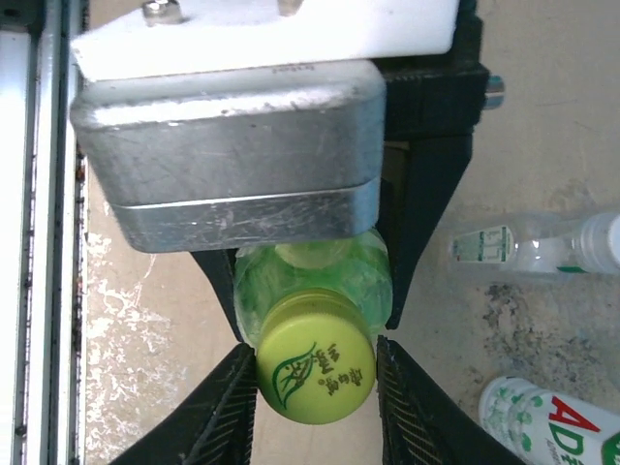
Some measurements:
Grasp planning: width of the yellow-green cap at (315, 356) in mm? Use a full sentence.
The width across the yellow-green cap at (315, 356) works out to 28 mm.

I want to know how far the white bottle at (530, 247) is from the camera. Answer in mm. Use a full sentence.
Along the camera's viewing axis, the white bottle at (530, 247) is 289 mm out.

